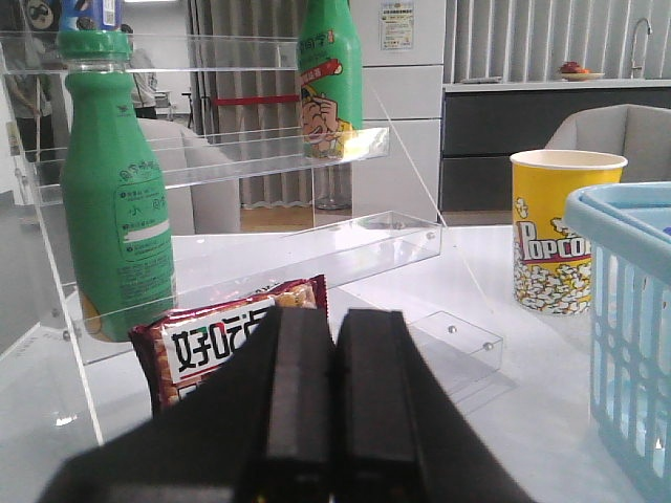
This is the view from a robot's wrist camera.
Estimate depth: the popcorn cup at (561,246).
0.565m.
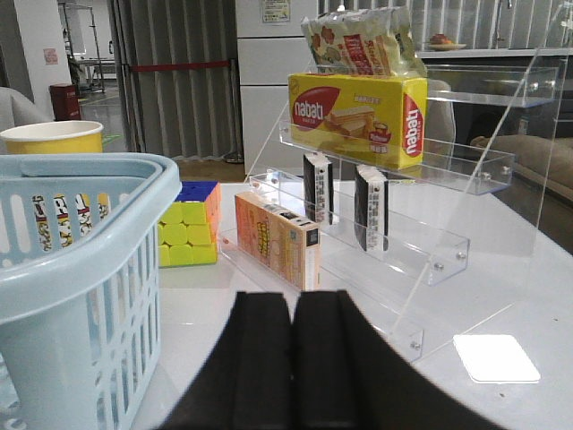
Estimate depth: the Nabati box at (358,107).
0.483m.
